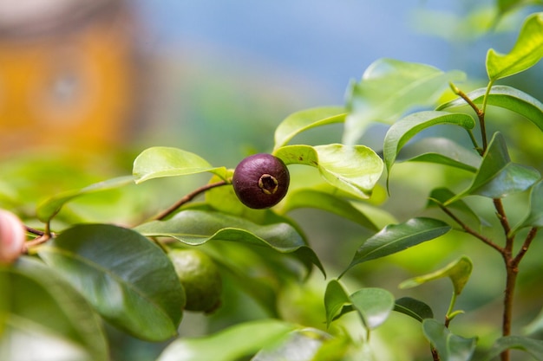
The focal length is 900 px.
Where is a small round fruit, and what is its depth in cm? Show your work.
Location: (198, 279)
Edge pixels: (183, 249), (212, 311)
Span in the image = √((212 - 183)² + (311 - 249)²) = 68 px
Actual span ≈ 2.6 cm
Depth = focal length × actual span / span in the image = 900 × 2.6 / 68 = 34.4 cm
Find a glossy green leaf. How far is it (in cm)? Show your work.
Location: (231, 232)
Edge pixels: (137, 227), (316, 254)
Span in the image = √((316 - 137)² + (254 - 227)²) = 181 px
Actual span ≈ 6.4 cm
Depth = focal length × actual span / span in the image = 900 × 6.4 / 181 = 31.8 cm
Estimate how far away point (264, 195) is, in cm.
30.1
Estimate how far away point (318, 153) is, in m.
0.30
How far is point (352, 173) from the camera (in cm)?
28.9
